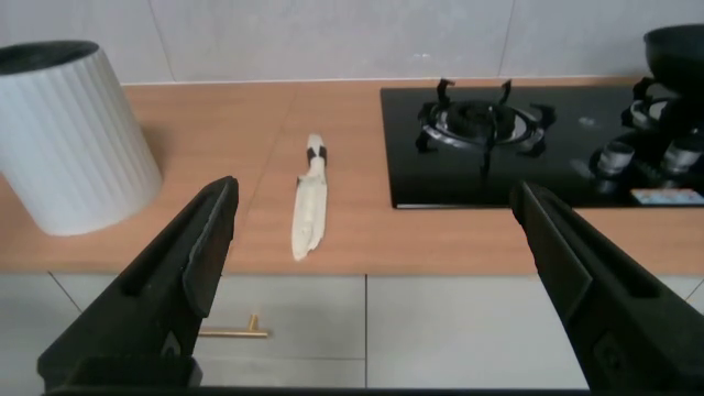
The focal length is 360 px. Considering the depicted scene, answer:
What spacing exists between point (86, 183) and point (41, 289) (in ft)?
0.530

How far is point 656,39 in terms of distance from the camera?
1.944 feet

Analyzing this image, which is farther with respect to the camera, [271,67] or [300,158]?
[271,67]

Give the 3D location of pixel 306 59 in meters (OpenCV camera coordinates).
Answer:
(-0.101, -0.314, 0.844)

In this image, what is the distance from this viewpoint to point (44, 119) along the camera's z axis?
369 millimetres

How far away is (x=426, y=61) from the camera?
837 mm

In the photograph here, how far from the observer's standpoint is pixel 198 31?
813mm

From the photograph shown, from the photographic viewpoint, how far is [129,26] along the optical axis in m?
0.818

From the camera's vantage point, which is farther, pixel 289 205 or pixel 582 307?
pixel 289 205

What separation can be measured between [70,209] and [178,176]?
0.428ft

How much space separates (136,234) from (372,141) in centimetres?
33.3

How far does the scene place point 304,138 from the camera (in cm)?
55.6

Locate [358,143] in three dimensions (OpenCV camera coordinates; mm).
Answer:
(13, -74, 528)

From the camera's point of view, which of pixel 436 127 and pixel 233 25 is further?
pixel 233 25

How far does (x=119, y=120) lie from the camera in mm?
441

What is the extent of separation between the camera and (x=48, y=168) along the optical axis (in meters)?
0.390

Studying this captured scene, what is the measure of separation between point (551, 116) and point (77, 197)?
66.7 centimetres

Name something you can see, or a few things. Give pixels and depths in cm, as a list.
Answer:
- knife (311, 198): 42.5 cm
- holder (72, 132): 39.1 cm
